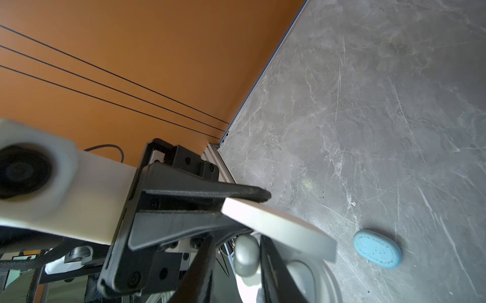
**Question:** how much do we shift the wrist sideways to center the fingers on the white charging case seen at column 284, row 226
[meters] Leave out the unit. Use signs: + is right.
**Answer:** +0.018

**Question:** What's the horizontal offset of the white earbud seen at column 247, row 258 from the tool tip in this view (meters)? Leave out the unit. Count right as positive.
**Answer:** +0.006

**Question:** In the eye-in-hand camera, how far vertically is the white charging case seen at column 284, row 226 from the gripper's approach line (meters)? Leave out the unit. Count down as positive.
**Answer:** -0.033

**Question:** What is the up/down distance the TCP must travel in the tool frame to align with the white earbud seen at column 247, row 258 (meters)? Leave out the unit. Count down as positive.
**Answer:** +0.004

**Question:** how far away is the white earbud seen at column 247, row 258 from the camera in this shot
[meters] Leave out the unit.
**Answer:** 0.092

